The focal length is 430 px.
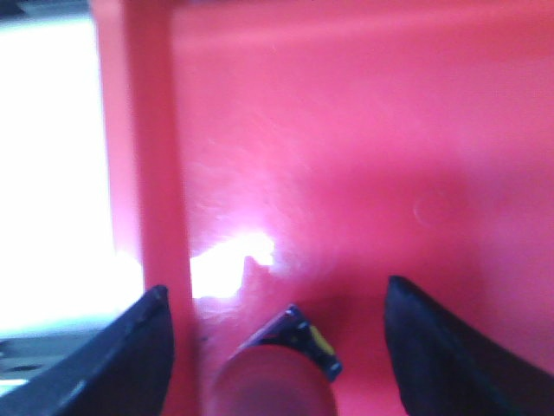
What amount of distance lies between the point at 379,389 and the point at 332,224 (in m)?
0.08

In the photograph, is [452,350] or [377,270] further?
[377,270]

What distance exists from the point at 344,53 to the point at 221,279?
0.399ft

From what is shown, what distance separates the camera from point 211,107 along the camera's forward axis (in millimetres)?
207

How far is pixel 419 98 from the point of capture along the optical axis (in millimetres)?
199

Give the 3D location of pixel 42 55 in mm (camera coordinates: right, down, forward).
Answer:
(-116, -72, 216)

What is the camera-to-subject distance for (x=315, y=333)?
0.16 metres

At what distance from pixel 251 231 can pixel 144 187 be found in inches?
2.07

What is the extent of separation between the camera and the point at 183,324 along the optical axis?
19.8 cm

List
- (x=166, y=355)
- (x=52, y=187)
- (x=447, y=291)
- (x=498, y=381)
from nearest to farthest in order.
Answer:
1. (x=498, y=381)
2. (x=166, y=355)
3. (x=447, y=291)
4. (x=52, y=187)

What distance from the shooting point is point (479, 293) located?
19.0cm

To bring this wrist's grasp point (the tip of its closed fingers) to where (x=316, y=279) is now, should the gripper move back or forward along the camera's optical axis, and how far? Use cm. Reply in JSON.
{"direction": "forward", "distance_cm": 8.0}

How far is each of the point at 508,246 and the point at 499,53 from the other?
3.46 inches

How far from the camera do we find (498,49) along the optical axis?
0.646 feet

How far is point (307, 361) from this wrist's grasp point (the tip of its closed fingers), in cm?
1.8

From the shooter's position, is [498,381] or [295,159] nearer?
[498,381]

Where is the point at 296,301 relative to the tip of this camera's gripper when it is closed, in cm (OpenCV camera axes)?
(0.7, 1.6, 8.0)

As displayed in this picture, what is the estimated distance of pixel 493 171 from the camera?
0.19 meters

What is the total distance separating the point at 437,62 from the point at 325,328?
0.13 m

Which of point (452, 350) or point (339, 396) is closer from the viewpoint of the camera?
point (452, 350)

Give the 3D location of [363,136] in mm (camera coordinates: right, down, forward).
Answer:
(42, -29, 200)

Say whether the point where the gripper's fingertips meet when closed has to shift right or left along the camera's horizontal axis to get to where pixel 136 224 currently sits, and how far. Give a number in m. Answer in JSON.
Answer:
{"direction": "left", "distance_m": 0.060}

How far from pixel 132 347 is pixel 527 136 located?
188 mm

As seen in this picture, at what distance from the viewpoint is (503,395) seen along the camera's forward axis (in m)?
0.06

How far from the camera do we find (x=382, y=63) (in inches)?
7.92

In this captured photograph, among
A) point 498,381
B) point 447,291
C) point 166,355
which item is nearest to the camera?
point 498,381

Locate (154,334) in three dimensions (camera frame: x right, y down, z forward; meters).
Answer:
(-0.027, 0.031, 0.098)
